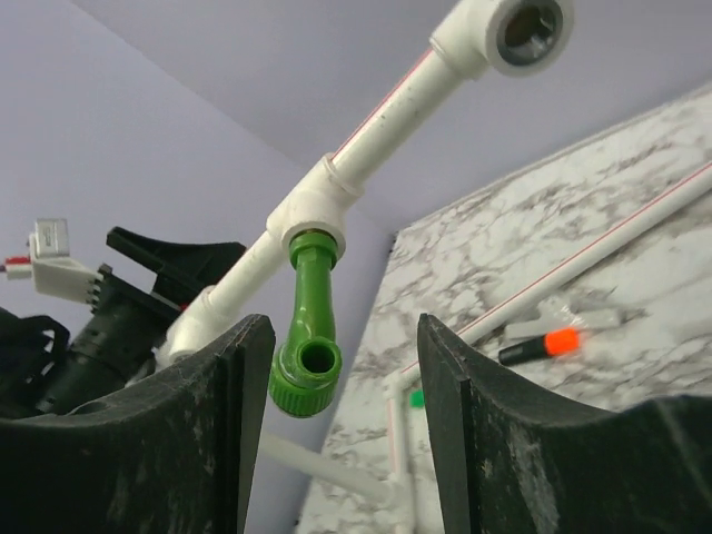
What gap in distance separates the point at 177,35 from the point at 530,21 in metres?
0.793

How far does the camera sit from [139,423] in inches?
2.55

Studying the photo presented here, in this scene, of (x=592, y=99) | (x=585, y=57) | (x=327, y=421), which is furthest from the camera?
(x=327, y=421)

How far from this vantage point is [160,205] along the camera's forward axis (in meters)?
0.787

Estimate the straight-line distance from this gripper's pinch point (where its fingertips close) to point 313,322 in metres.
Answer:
0.056

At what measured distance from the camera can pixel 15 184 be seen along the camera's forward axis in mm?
662

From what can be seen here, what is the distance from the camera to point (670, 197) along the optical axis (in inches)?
19.54

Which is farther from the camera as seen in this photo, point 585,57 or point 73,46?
point 73,46

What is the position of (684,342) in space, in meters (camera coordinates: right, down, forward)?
(0.319, 0.070, 0.422)

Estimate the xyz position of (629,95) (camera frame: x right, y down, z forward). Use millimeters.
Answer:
(390, -253, 623)

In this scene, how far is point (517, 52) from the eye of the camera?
7.47 inches

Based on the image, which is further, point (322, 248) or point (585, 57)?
point (585, 57)

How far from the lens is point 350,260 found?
1.017 m

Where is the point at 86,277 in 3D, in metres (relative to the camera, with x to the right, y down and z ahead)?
(-0.232, 0.006, 0.367)

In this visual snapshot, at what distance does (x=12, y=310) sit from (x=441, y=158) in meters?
0.744

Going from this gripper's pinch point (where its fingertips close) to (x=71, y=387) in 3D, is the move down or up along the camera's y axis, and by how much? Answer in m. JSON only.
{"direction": "down", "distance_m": 0.068}

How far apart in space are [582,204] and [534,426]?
2.169ft

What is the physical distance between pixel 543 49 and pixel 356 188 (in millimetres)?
120

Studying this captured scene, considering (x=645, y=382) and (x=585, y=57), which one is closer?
(x=645, y=382)

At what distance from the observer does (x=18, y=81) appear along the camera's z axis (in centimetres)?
69.9

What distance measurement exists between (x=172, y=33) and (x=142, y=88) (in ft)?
0.383

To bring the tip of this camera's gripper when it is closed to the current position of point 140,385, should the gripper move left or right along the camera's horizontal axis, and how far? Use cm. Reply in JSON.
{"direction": "left", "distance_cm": 3.9}

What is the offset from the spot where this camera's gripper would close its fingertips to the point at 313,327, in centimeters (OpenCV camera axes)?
(-1.5, 0.7, 5.1)

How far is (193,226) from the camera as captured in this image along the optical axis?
2.663 ft

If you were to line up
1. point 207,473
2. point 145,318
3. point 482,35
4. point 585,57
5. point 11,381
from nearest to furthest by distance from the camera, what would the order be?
point 207,473
point 482,35
point 11,381
point 145,318
point 585,57

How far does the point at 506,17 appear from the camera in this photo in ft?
0.592

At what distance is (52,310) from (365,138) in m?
0.622
